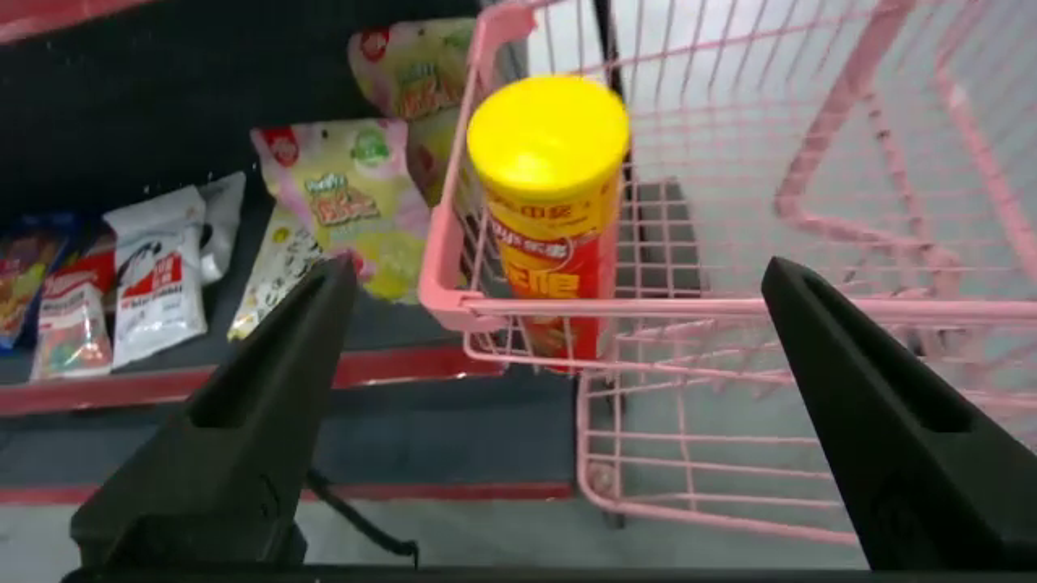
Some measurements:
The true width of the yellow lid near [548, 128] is 67 mm.
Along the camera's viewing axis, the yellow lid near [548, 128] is 220 mm out.
